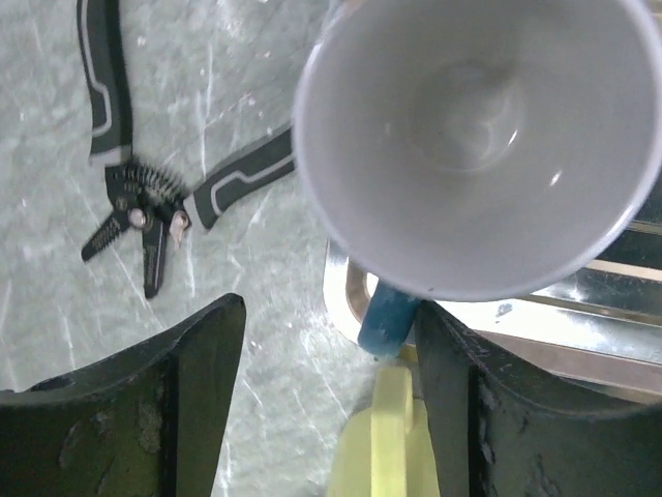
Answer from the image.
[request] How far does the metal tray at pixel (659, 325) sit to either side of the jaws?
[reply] Close to 0.155 meters right.
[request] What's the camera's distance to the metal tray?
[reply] The camera is 0.211 meters from the metal tray.
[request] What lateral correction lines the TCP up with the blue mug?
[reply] That's 0.019 meters right.
